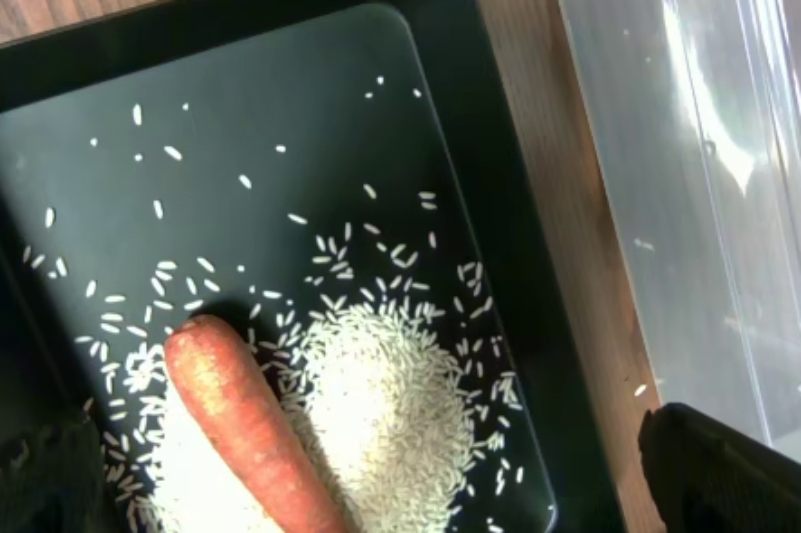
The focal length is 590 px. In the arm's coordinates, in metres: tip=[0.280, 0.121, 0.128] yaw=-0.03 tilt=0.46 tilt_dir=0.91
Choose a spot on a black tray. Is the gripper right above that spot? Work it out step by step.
Black tray: pixel (248, 60)
Going straight down, the gripper lands at: (266, 286)
Error right in the picture ≈ -0.007 m
Error up in the picture ≈ 0.085 m
Picture right, in the arm's axes = (cos(yaw), sin(yaw)) = (cos(-0.03), sin(-0.03)) = (1.000, -0.030)
Picture up, in the arm's axes = (-sin(yaw), cos(yaw)) = (0.030, 1.000)
Move = error right × picture right + error up × picture up = -0.007 × (1.000, -0.030) + 0.085 × (0.030, 1.000) = (-0.004, 0.085) m
New position = tip + move = (0.280, 0.121) + (-0.004, 0.085) = (0.276, 0.206) m
Distance to move = √((-0.004)² + 0.085²) = 0.085 m
Lined up (within 0.02 m)? 0.085 ≥ 0.02, so no
